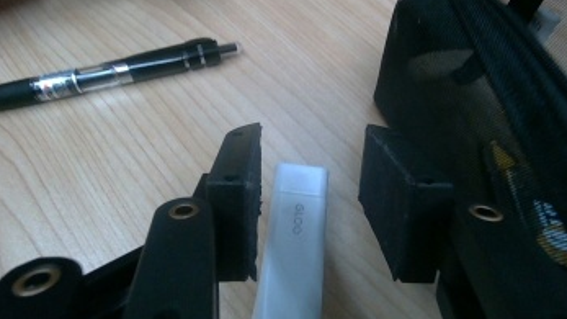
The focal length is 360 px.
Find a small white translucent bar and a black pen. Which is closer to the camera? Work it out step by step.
Small white translucent bar: pixel (291, 246), depth ~ 11.3 cm
Black pen: pixel (87, 77), depth ~ 16.2 cm
Depths: 11.3 < 16.2
Closer: small white translucent bar
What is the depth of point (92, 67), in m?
0.163
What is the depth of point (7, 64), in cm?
17.6
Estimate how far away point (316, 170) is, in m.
0.127
